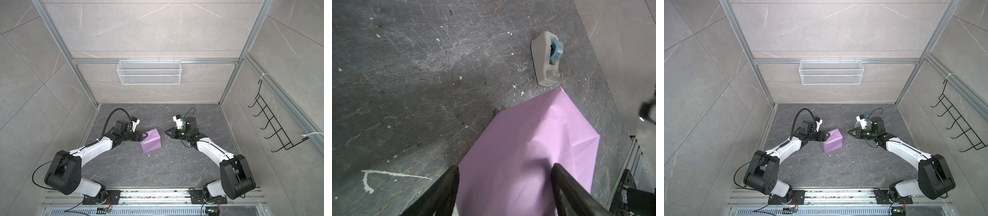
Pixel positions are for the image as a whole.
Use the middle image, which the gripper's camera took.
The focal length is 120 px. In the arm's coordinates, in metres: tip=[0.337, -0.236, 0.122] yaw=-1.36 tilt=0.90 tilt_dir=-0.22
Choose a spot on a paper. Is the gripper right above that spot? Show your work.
Paper: pixel (529, 150)
Going straight down, the gripper lands at: (504, 173)
Gap right in the image ~ 0.008 m
Gap up in the image ~ 0.016 m
Image right, in the arm's axes = (cos(yaw), sin(yaw)) = (cos(-1.36), sin(-1.36)) = (0.209, -0.978)
Image up, in the arm's axes = (-sin(yaw), cos(yaw)) = (0.978, 0.209)
Move = gap right * image right + gap up * image up = 0.008 * (0.209, -0.978) + 0.016 * (0.978, 0.209) = (0.017, -0.004) m
Target = tip + move = (0.337, -0.236) + (0.017, -0.004) = (0.354, -0.240) m
Distance to move = sqrt(0.017**2 + (-0.004)**2) = 0.017 m
Lined up (within 0.02 m)? 0.017 < 0.02, so yes
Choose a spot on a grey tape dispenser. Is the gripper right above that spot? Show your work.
Grey tape dispenser: pixel (546, 60)
Going straight down, the gripper lands at: (504, 173)
Gap right in the image ~ 0.152 m
Gap up in the image ~ 0.200 m
Image right, in the arm's axes = (cos(yaw), sin(yaw)) = (cos(-1.36), sin(-1.36)) = (0.209, -0.978)
Image up, in the arm's axes = (-sin(yaw), cos(yaw)) = (0.978, 0.209)
Move = gap right * image right + gap up * image up = 0.152 * (0.209, -0.978) + 0.200 * (0.978, 0.209) = (0.227, -0.107) m
Target = tip + move = (0.337, -0.236) + (0.227, -0.107) = (0.564, -0.343) m
Distance to move = sqrt(0.227**2 + (-0.107)**2) = 0.251 m
Lined up (within 0.02 m)? 0.251 >= 0.02, so no
